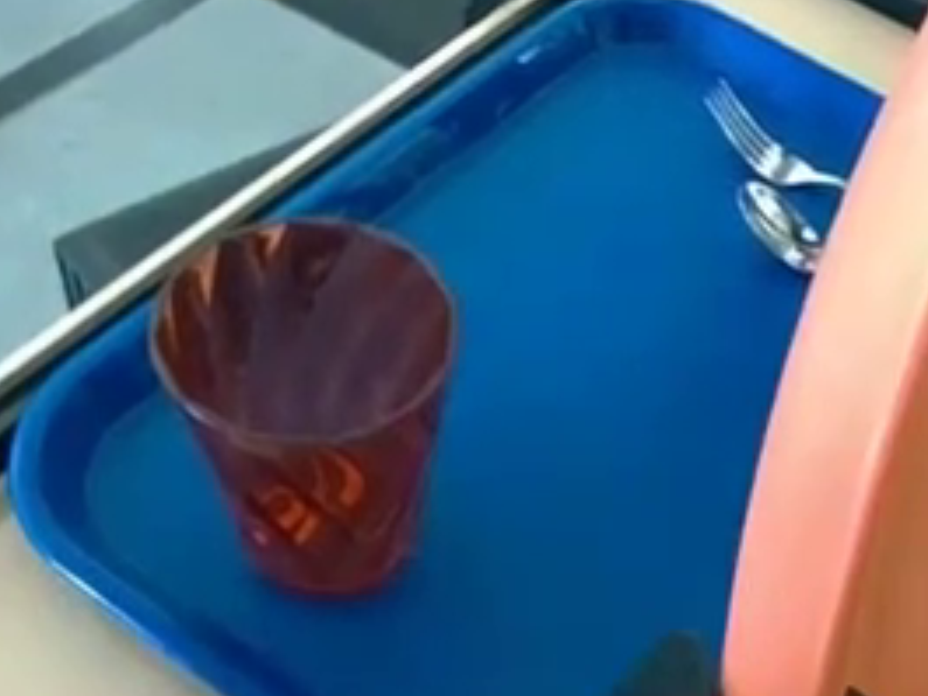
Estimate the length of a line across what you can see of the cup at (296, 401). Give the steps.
True span ≈ 8.5 cm
Opposite edges: (160, 374), (435, 429)
Span in the image = √((435 − 160)² + (429 − 374)²) = 280 px
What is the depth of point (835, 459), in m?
0.08
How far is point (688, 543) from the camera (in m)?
0.49
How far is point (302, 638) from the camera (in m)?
0.42
